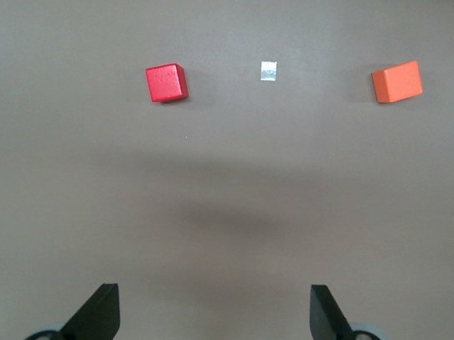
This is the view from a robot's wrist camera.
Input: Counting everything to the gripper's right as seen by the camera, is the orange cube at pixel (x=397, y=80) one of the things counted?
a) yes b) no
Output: a
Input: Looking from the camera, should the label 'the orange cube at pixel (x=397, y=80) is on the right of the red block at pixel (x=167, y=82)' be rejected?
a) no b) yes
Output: a
